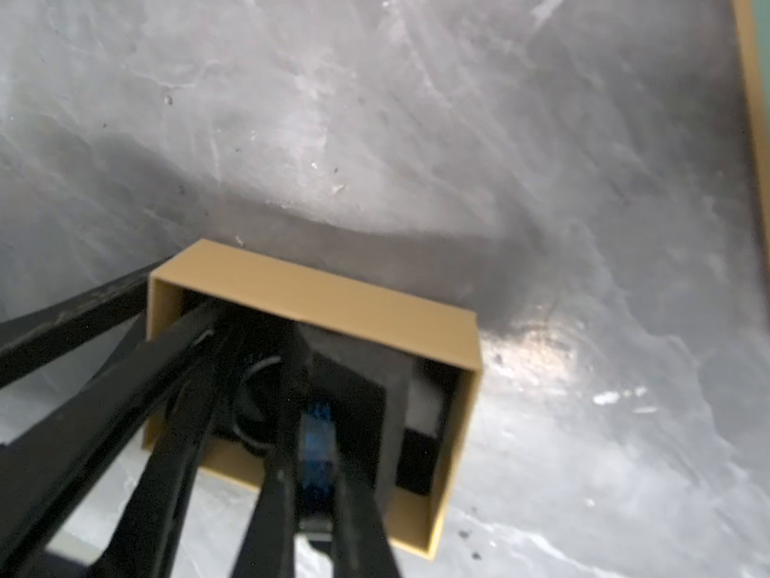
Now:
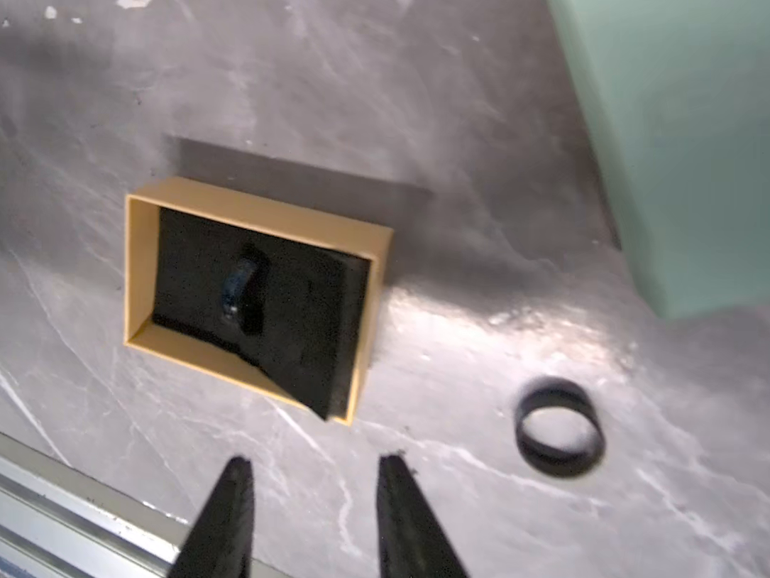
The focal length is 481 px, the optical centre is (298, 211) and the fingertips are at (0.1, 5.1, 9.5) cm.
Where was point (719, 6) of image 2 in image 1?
out of view
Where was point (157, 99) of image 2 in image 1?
[196, 100]
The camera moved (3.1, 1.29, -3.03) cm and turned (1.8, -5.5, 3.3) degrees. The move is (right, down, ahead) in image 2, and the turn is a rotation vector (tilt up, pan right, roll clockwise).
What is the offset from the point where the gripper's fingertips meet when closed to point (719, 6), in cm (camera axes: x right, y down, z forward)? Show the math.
Match in image 1: out of view, so can't triangulate
Depth ≈ 8.6 cm
Right of the camera ≈ 7.6 cm
Down from the camera ≈ -3.4 cm
From the fingertips = (right, down, depth) - fingertips = (7.6, -3.4, 8.6) - (0.1, 5.1, 9.5) = (7.5, -8.5, -0.9) cm
Between the fingers? no
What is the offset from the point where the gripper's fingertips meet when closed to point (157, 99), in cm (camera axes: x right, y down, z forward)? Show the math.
Match in image 1: (196, 100)
Lens distortion: small
Without the rotation = (196, 100) rotated by (-1.8, 5.5, -3.3) degrees = (238, 122)
Shift in x = 238 - 157 = 81 px
Pixels from centre = 238 - 298 = -60 px
Depth = (focal length * move right - pixels from centre * move ahead) / shift = (481 * 3.1 - (-60) * (-3.03)) / 81 = (1491.1 - 181.8) / 81 = 1309.3 / 81 = 16.2 cm
Right of the camera ≈ -4.8 cm
Down from the camera ≈ -3.5 cm
From the fingertips = (right, down, depth) - fingertips = (-4.8, -3.5, 16.2) - (0.1, 5.1, 9.5) = (-4.9, -8.6, 6.7) cm
Between the fingers? no
